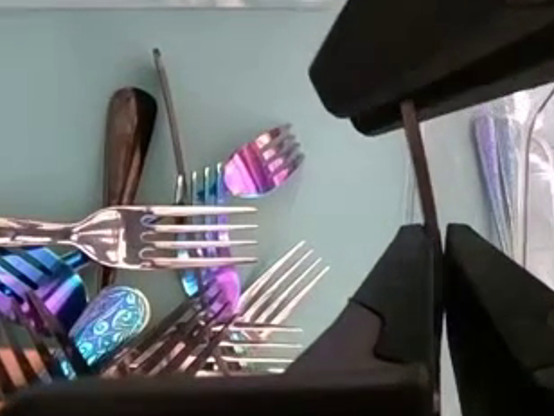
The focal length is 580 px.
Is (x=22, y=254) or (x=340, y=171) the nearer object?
(x=22, y=254)

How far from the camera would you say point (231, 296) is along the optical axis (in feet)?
0.863

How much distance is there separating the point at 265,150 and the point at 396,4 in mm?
183

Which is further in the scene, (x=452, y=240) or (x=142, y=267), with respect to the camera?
(x=142, y=267)

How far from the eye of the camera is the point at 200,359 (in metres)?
0.247

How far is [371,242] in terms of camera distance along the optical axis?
0.312 meters

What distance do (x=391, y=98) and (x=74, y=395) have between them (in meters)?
0.070

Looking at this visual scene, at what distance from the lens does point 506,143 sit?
1.238ft

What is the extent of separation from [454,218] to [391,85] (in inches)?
10.69

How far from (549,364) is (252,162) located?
0.215m

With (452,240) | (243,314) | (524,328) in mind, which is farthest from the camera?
(243,314)

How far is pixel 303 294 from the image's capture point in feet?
0.941

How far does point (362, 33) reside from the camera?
9.4cm

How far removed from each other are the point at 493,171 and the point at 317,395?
0.362 m

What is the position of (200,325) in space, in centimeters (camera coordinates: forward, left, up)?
(25.0, 3.0, -4.7)

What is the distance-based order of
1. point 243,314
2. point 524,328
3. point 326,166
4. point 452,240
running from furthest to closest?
point 326,166 > point 243,314 > point 452,240 > point 524,328

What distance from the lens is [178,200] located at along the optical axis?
254mm

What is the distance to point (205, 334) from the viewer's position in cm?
25.1

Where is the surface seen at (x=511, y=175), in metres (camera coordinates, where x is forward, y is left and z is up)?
(0.378, -0.159, 0.021)

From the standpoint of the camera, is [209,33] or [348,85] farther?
[209,33]

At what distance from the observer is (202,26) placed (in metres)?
0.268

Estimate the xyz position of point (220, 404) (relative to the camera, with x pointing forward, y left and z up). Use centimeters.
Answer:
(3.7, 0.3, -1.2)
